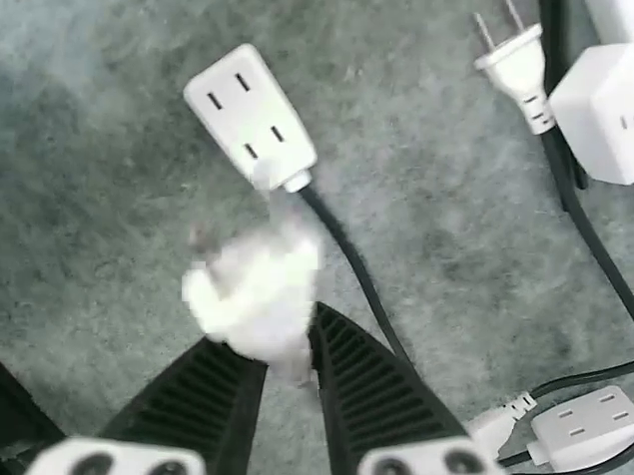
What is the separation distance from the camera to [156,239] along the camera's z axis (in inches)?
7.84

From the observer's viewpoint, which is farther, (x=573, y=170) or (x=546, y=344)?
(x=546, y=344)

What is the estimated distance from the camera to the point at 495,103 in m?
0.18

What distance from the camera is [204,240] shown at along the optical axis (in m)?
0.20

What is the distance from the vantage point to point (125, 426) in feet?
0.26

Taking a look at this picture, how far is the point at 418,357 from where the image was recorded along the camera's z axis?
22.2 cm

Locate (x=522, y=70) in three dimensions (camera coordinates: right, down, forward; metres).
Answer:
(0.076, -0.062, 0.166)

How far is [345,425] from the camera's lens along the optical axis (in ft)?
0.28

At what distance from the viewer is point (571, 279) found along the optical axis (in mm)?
209

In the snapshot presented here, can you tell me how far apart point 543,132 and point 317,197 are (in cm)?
9.5

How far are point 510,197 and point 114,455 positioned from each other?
17.7 cm

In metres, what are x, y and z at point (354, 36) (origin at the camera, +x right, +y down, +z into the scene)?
(0.015, -0.077, 0.172)

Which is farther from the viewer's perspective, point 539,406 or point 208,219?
point 539,406

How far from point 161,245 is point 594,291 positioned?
0.20 m

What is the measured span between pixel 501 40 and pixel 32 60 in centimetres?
17.9

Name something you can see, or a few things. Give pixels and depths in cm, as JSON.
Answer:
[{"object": "white outlet socket", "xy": [251, 117], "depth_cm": 16.1}, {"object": "blurred white two-prong plug", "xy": [253, 283], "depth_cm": 10.6}]

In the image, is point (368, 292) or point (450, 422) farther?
point (368, 292)

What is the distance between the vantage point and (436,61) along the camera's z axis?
0.17 m
